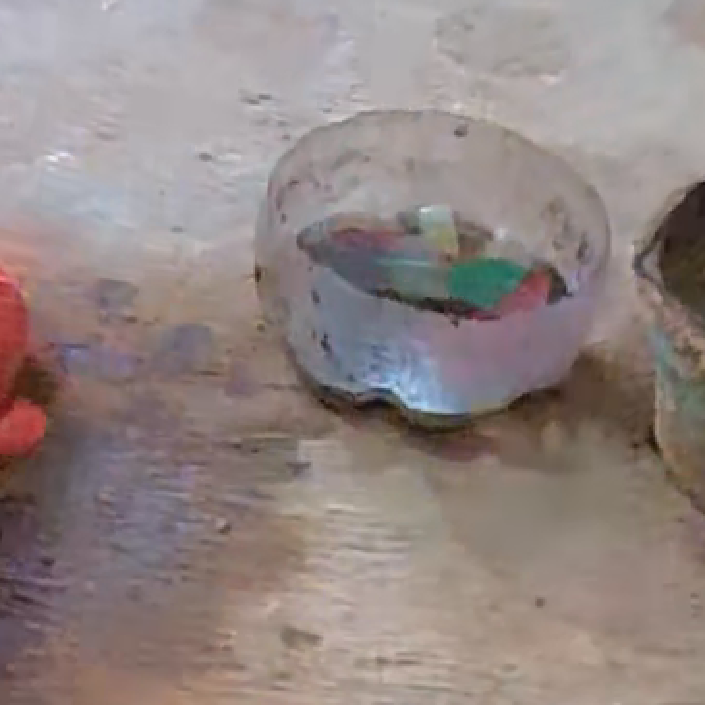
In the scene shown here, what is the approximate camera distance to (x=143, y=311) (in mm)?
891

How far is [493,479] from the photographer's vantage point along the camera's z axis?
31.60 inches

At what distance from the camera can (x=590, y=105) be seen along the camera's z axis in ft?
4.266

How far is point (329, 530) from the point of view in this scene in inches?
29.89

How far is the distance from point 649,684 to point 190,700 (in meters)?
0.268

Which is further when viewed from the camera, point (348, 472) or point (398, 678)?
point (348, 472)

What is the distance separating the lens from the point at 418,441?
81.2 cm

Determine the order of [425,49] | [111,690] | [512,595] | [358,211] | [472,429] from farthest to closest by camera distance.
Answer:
1. [425,49]
2. [358,211]
3. [472,429]
4. [512,595]
5. [111,690]

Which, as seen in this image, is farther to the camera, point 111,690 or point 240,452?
point 240,452

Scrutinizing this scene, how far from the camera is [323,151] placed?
3.001 ft

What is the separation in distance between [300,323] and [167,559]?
0.579 feet

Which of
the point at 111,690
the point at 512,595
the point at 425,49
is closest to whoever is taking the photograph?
the point at 111,690

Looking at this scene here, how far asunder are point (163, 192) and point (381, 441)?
0.335 meters

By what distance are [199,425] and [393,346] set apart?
0.151 meters

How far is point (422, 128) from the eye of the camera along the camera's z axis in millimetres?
896

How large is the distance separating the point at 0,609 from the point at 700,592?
431mm

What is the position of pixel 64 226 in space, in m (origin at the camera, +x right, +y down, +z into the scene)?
(-0.243, -0.106, 0.959)

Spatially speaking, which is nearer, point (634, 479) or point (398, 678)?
point (398, 678)

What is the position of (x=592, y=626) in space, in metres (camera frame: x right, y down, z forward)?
(0.144, 0.166, 0.730)

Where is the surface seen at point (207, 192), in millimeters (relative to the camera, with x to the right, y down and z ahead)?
(-127, -140, 1005)

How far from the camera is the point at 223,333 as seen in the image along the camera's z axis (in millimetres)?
866

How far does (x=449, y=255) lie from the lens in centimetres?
92.1

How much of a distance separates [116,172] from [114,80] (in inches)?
7.20
